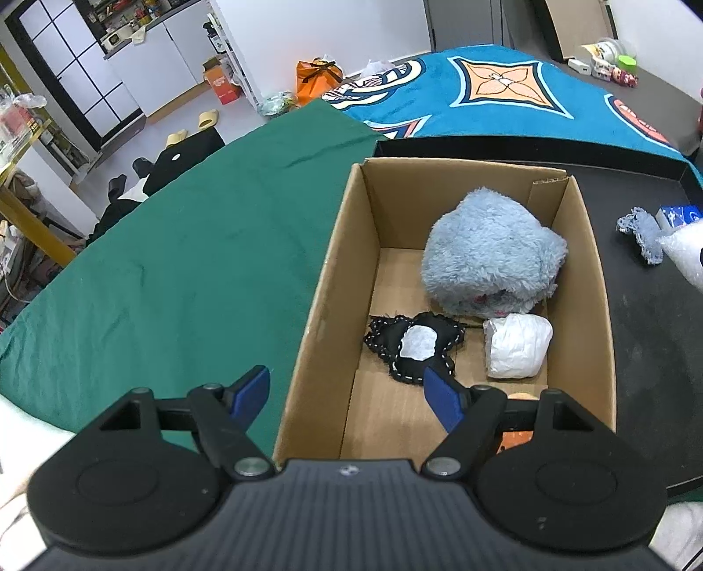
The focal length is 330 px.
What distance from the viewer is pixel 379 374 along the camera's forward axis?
220mm

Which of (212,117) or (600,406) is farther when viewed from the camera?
(212,117)

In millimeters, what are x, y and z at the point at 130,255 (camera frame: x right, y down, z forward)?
(-330, -56, 419)

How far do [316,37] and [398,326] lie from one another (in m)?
1.400

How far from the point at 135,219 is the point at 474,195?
20.46 inches

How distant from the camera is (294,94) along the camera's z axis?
117.2cm

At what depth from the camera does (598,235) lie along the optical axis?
0.775 ft

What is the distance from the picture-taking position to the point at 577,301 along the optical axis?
0.155 metres

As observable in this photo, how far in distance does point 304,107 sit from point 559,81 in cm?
43.1

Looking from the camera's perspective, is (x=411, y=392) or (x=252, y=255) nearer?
(x=411, y=392)

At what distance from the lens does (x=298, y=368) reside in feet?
0.477

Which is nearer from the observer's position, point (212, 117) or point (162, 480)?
point (162, 480)

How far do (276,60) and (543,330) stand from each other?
142.7cm

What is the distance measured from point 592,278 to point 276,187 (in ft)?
1.163

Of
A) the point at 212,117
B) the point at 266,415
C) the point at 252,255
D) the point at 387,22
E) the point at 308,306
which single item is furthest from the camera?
the point at 212,117

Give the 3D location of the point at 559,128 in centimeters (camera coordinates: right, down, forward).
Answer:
(27.8, -21.3, 32.0)

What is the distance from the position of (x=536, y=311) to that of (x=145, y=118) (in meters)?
3.004

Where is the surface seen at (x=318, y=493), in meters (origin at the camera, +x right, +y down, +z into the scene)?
(-0.005, 0.037, 0.051)

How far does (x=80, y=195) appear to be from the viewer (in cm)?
185.3

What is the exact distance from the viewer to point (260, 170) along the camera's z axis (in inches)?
16.43

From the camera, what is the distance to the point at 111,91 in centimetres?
186.8

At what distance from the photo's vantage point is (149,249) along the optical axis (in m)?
0.410

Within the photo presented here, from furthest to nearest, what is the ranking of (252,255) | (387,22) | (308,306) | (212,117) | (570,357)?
(212,117) > (387,22) > (252,255) > (308,306) > (570,357)
